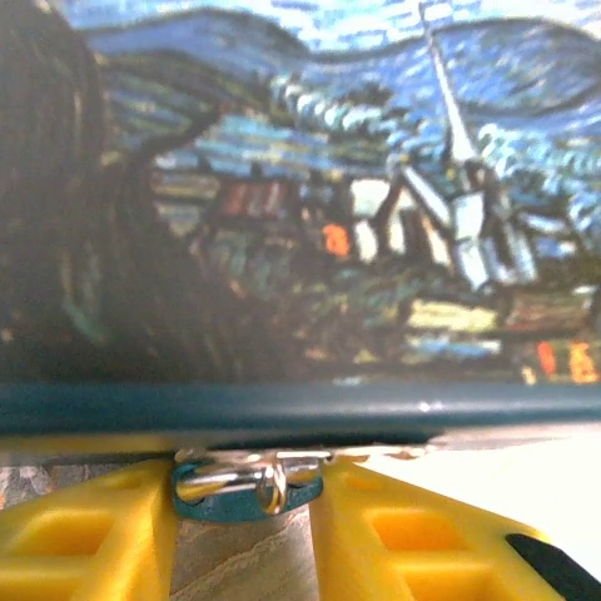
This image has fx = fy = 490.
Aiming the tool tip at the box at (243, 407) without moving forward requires 0 mm right and 36 mm up.
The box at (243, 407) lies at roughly 57 mm from the camera.
